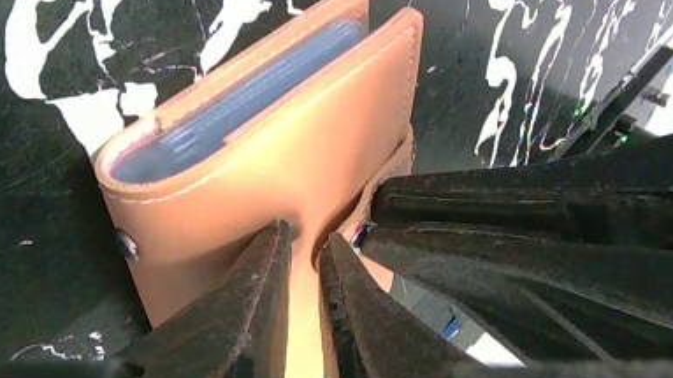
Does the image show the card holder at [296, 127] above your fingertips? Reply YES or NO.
YES.
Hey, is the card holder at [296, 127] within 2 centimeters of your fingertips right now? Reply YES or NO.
NO.
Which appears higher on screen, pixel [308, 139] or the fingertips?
Pixel [308, 139].
